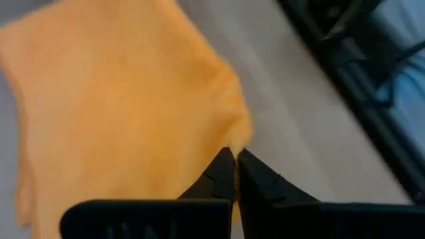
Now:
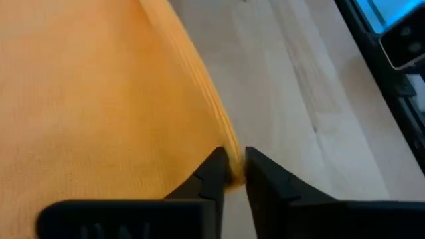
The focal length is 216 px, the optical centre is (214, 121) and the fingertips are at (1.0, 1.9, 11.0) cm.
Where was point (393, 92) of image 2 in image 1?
[331, 62]
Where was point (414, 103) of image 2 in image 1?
[354, 69]
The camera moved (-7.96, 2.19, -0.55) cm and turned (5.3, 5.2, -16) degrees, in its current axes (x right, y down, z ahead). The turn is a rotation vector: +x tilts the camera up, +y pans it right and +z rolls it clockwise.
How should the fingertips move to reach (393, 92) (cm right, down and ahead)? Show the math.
In image 1: (331, 62)
Lens distortion: small
With the camera's turn undone = (331, 62) rotated by (-5.3, -5.2, 16) degrees = (314, 115)
Parallax in x = 314 - 393 = -79 px
Pixels from centre = 314 - 214 = 100 px
Depth = (focal length * move right - pixels from centre * move ahead) / parallax = (216 * (-7.96) - 100 * (-0.55)) / (-79) = (-1719.36 - (-55)) / (-79) = -1664.36 / (-79) = 21.1 cm
Right of the camera: about 17.8 cm
Down from the camera: about -2.9 cm
From the fingertips = (right, down, depth) - fingertips = (17.8, -2.9, 21.1) - (1.0, 1.9, 11.0) = (16.8, -4.8, 10.1) cm
Would the fingertips close on that exact spot? no
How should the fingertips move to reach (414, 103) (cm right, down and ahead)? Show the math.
In image 1: (354, 69)
Lens distortion: small
With the camera's turn undone = (354, 69) rotated by (-5.3, -5.2, 16) degrees = (332, 127)
Parallax in x = 332 - 414 = -82 px
Pixels from centre = 332 - 214 = 118 px
Depth = (focal length * move right - pixels from centre * move ahead) / parallax = (216 * (-7.96) - 118 * (-0.55)) / (-82) = (-1719.36 - (-64.9)) / (-82) = -1654.46 / (-82) = 20.2 cm
Right of the camera: about 19.0 cm
Down from the camera: about -1.7 cm
From the fingertips = (right, down, depth) - fingertips = (19.0, -1.7, 20.2) - (1.0, 1.9, 11.0) = (18.0, -3.6, 9.2) cm
Would the fingertips close on that exact spot? no
